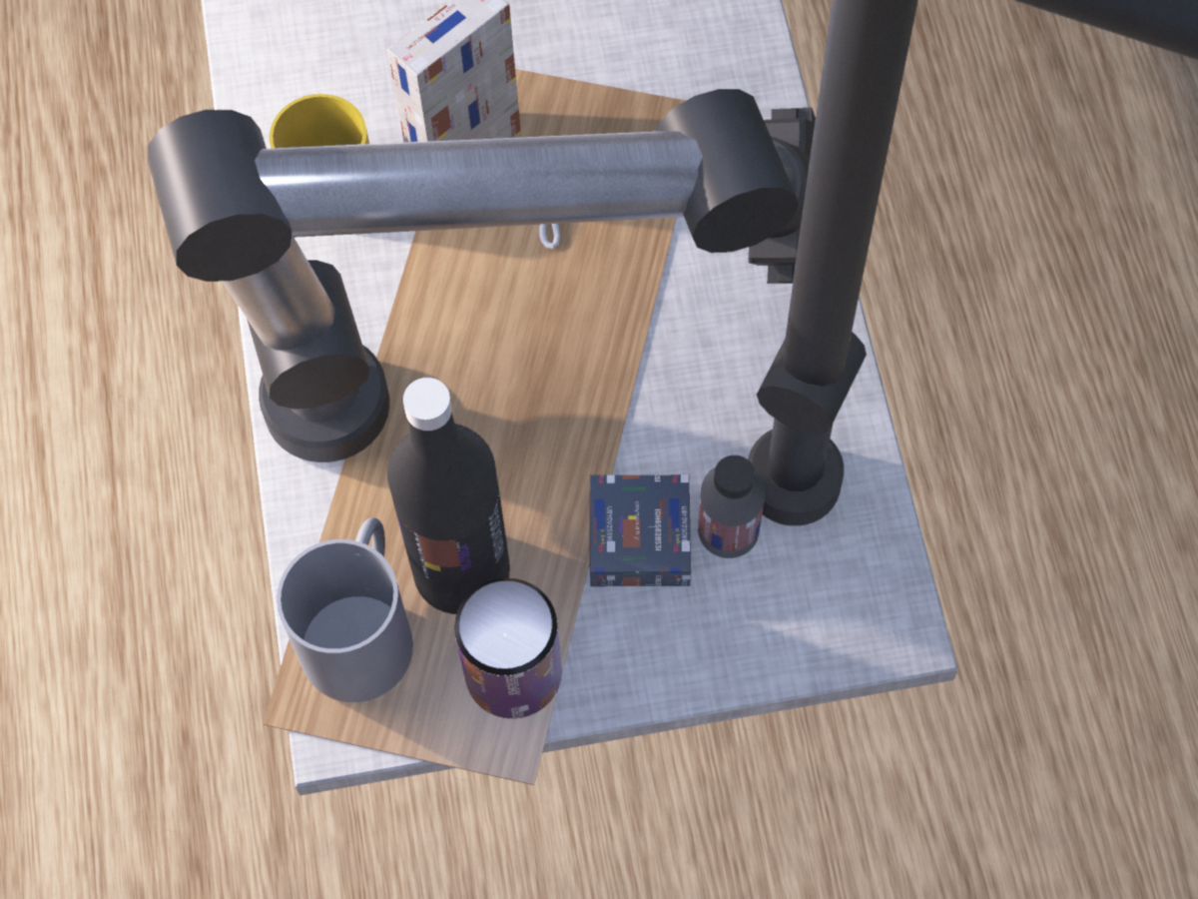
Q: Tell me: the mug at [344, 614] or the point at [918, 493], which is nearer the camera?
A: The mug at [344, 614].
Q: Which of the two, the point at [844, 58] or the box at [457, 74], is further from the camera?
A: The box at [457, 74].
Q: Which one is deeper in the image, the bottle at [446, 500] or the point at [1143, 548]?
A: The point at [1143, 548].
